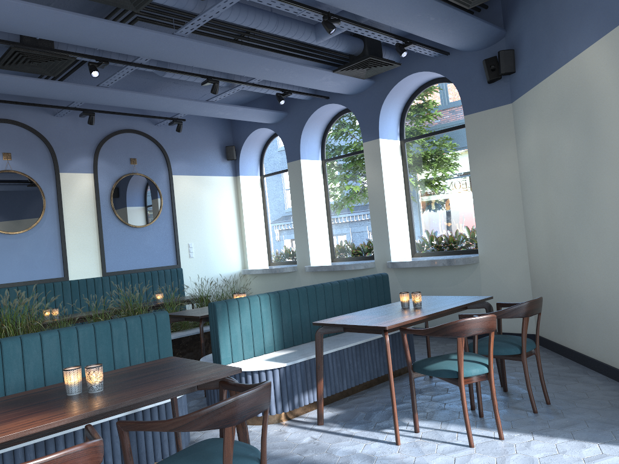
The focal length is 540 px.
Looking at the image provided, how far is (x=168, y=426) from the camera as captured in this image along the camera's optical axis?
2019 millimetres

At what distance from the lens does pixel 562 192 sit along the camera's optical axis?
4.97 metres

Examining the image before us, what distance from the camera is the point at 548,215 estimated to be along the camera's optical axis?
531 centimetres

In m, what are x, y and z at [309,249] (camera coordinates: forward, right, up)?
(8.45, 0.00, -0.27)

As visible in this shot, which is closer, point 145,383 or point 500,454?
point 145,383

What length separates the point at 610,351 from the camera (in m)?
4.38

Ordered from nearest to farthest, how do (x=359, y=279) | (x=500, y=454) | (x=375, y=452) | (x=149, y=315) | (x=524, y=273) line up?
(x=500, y=454)
(x=375, y=452)
(x=149, y=315)
(x=359, y=279)
(x=524, y=273)

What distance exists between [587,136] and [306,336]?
292 centimetres

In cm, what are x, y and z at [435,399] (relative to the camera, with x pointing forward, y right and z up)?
(428, 101, -134)

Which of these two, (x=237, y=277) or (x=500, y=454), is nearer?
(x=500, y=454)

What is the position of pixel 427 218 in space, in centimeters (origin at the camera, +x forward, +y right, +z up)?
(743, 164, 19)

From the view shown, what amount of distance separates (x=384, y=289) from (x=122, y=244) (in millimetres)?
4422

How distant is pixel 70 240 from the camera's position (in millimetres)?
7612

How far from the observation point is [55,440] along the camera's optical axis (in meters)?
2.93

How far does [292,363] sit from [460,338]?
4.55ft

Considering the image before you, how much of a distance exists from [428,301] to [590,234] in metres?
1.49

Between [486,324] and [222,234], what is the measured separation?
6.66 m

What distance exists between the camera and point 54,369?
3.33m

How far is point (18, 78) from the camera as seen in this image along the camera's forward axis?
587 cm

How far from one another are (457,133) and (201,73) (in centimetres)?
339

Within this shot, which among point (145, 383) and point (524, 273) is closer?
point (145, 383)

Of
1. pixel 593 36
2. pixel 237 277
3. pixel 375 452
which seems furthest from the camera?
pixel 237 277

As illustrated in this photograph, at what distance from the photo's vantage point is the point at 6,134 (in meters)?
7.16
